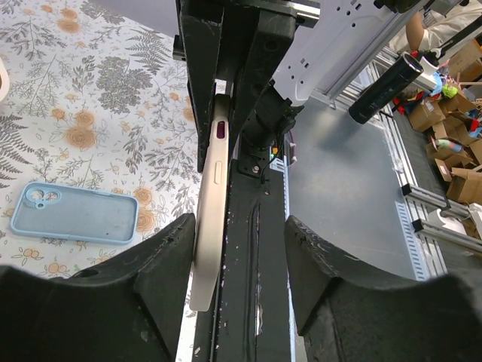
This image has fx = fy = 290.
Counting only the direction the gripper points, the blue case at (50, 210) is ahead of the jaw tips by 147 mm.
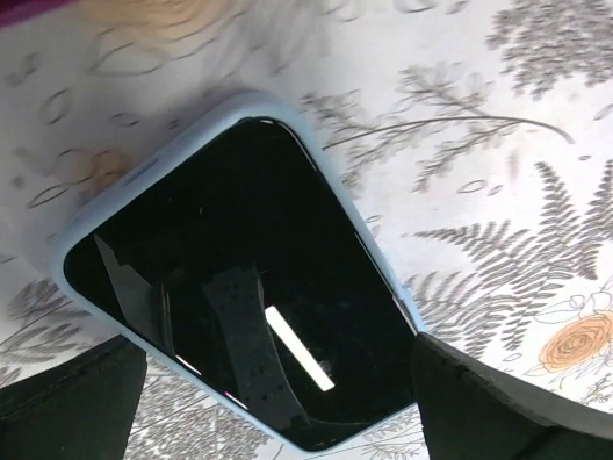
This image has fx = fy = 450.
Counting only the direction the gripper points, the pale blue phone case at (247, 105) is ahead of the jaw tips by 17 mm.
